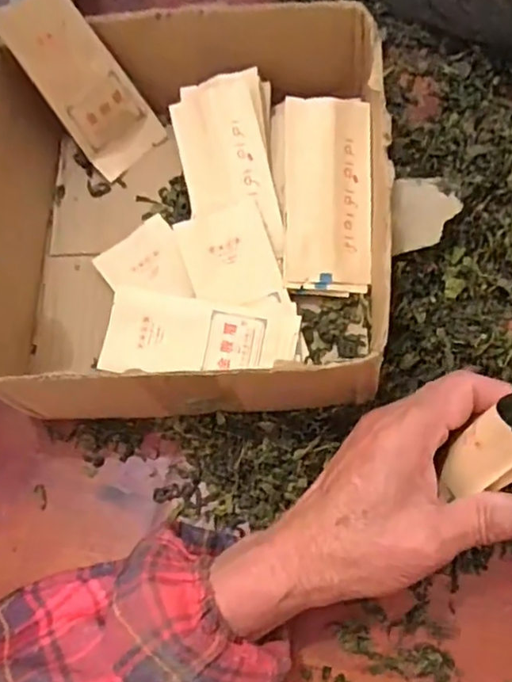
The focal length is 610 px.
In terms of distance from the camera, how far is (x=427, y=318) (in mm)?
363

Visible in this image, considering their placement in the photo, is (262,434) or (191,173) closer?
(262,434)

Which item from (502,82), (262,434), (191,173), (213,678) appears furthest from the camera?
(502,82)

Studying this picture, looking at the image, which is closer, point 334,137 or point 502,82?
point 334,137

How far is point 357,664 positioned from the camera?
12.18 inches

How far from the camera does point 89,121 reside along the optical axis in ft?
1.346

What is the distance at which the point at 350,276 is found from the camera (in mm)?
377

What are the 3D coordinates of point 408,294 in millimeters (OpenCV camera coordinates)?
(92, -27, 368)

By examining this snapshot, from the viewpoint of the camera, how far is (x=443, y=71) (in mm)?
447

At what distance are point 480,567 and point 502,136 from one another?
255mm

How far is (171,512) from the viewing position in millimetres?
353

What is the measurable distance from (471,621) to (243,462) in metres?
0.156

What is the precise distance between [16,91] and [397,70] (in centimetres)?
24.8

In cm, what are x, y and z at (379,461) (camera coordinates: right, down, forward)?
(5.6, 5.5, 27.1)

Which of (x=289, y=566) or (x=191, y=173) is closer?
(x=289, y=566)

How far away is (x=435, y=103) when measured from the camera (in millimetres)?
438

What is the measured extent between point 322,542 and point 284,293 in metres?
0.160

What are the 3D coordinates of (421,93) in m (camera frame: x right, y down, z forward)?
(0.116, -0.169, 0.443)

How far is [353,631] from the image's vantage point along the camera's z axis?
1.038 ft

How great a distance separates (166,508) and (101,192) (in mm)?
214

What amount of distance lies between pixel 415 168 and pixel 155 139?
0.174m

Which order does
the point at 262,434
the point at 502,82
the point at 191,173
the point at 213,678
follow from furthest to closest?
1. the point at 502,82
2. the point at 191,173
3. the point at 262,434
4. the point at 213,678

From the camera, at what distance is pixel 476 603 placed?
1.032ft
